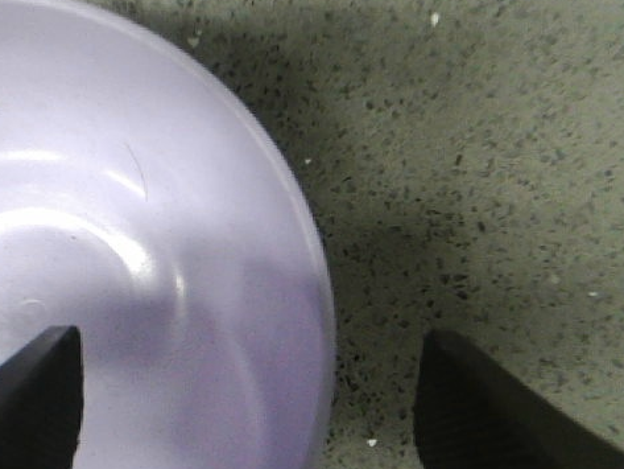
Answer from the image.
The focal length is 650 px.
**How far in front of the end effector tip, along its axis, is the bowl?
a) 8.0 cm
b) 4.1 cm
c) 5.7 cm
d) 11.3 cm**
c) 5.7 cm

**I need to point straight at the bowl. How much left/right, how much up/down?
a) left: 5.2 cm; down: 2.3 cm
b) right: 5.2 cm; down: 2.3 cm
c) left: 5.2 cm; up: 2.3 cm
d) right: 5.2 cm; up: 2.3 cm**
c) left: 5.2 cm; up: 2.3 cm

